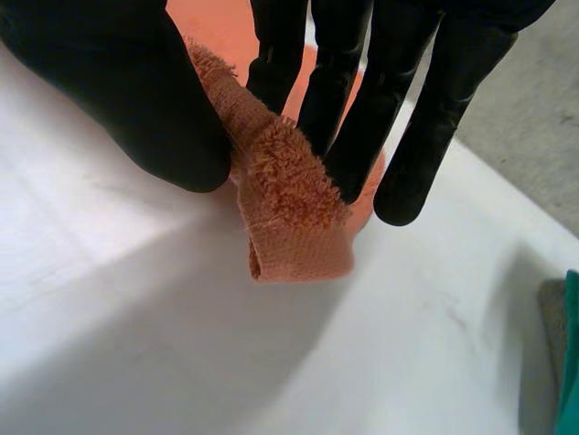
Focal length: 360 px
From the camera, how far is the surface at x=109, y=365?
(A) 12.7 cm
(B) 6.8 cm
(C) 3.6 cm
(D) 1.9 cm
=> A
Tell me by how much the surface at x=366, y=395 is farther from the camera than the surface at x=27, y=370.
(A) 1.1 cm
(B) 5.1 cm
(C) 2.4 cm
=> B
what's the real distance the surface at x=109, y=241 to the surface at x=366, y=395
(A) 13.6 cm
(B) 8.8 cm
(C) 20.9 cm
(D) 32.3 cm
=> A
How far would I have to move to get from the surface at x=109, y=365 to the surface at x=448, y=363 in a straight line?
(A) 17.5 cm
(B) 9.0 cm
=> A
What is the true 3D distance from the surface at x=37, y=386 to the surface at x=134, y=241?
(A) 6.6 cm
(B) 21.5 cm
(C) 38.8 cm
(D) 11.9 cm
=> A
